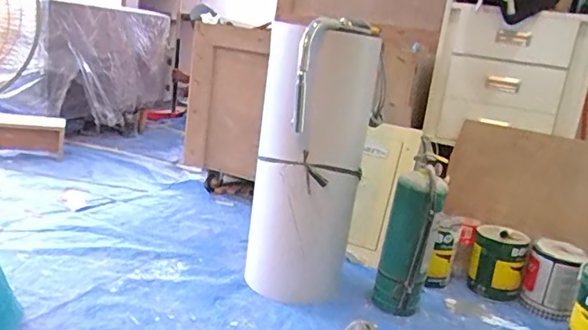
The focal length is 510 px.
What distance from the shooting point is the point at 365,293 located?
5.277 feet

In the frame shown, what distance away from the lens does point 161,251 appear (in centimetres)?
164.4

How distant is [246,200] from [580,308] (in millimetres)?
1303

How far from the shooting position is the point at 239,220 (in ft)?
6.52

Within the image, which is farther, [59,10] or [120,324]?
[59,10]

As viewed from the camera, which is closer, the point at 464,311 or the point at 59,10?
the point at 464,311

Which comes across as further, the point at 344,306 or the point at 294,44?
the point at 344,306

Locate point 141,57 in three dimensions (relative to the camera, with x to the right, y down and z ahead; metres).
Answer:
(-0.827, -0.580, 2.741)

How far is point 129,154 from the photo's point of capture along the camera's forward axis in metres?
2.57

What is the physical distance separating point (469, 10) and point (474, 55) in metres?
0.18

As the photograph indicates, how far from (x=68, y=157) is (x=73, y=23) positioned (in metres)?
0.62

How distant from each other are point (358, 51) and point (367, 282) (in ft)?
2.50

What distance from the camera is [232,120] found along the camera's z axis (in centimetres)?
194.9

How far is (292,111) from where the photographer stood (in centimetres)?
123.3

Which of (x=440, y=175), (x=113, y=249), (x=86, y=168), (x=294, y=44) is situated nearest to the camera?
(x=294, y=44)

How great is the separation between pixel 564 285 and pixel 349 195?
73.7 cm

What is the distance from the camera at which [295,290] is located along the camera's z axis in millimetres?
1507

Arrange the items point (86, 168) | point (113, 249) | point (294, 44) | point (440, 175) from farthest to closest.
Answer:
point (86, 168)
point (113, 249)
point (440, 175)
point (294, 44)

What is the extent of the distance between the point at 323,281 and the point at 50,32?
5.891ft

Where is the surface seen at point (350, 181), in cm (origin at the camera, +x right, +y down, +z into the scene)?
(15.3, 4.4, 136.9)

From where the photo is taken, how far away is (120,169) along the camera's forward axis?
2366mm

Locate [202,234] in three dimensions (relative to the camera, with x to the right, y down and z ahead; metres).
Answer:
(-0.323, 0.247, 1.795)

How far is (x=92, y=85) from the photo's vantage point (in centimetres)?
246.6
